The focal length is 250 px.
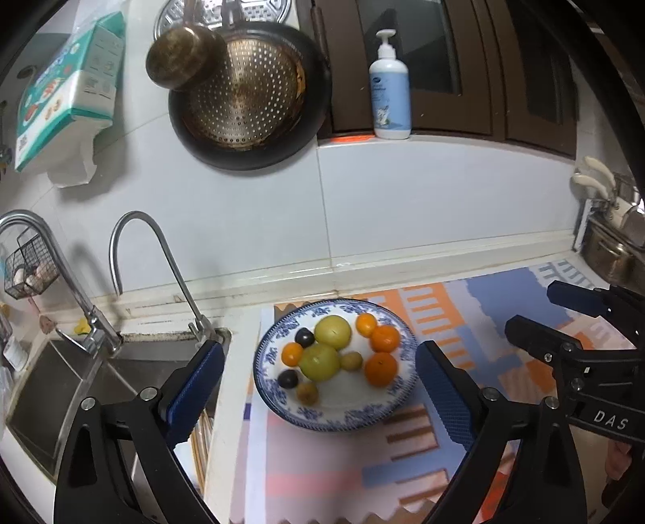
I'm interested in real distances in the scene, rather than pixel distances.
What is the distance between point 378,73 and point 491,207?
312 millimetres

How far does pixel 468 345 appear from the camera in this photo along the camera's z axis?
0.295 metres

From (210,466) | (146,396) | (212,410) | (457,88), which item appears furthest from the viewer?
(457,88)

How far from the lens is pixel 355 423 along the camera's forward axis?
0.226 metres

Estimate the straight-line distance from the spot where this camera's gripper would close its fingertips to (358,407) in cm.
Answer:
16.9

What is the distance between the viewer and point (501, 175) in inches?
13.41

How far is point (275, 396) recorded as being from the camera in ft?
0.875

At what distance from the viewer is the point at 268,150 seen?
11.25 inches

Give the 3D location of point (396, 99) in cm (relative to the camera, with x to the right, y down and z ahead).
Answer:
(11.2, -25.3, 28.2)

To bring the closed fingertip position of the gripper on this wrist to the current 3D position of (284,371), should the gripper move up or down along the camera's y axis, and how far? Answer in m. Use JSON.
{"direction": "down", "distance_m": 0.085}

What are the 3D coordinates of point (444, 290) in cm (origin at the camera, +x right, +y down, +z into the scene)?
(21.9, 2.8, 39.5)

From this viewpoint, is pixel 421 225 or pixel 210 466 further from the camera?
pixel 421 225

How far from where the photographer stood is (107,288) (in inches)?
16.25

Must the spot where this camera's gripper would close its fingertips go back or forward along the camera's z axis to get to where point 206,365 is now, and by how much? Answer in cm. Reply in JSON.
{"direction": "back", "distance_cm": 4.1}

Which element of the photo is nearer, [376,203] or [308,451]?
[308,451]

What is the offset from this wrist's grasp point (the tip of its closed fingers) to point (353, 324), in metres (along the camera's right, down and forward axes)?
(0.050, 0.040, 0.229)

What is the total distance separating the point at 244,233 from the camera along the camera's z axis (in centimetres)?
38.1

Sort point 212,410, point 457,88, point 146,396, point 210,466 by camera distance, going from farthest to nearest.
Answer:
point 457,88, point 212,410, point 210,466, point 146,396

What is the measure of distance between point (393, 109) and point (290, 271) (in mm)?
312

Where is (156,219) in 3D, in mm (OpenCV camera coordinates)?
(-278, -92, 349)

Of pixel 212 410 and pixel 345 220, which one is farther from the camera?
pixel 345 220

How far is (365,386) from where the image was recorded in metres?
0.271

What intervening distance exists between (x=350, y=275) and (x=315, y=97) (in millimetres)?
286

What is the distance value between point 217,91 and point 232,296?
1.105ft

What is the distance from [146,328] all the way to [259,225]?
1.077 feet

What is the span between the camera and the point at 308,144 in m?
0.312

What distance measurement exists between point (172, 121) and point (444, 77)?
0.462 m
